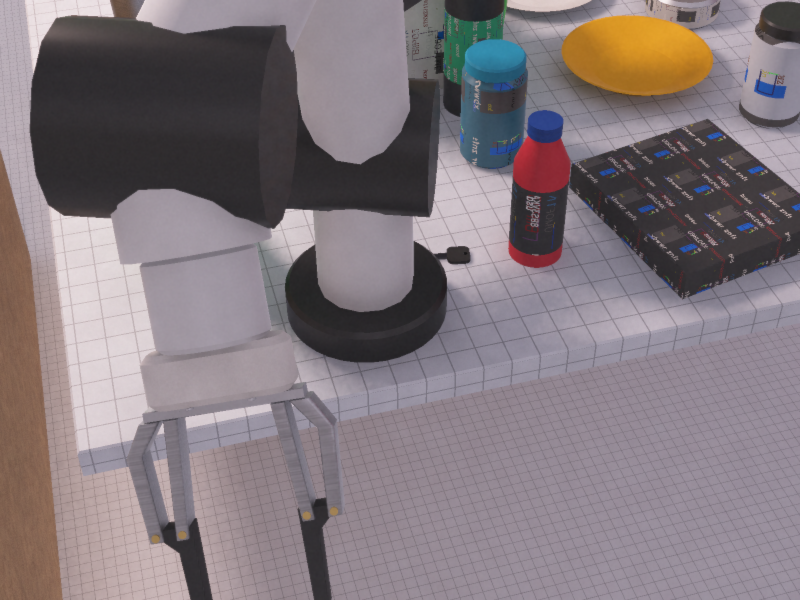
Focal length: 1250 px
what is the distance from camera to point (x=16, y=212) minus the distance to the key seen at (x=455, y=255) 95.5 cm
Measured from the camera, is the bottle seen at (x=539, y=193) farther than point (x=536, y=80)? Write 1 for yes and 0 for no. 0
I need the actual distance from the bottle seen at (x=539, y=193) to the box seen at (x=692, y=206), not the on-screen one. 16.6 cm
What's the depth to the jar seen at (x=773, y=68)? 124.2 cm
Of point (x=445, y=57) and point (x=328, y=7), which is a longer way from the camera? point (x=445, y=57)
